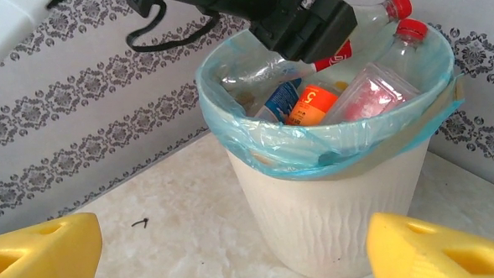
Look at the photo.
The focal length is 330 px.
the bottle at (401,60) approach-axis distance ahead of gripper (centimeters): 29.0
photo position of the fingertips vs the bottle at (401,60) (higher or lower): lower
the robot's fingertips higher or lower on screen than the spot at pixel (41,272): higher
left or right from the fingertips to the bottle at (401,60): right
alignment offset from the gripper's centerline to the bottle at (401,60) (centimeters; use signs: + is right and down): [19.4, 4.6]
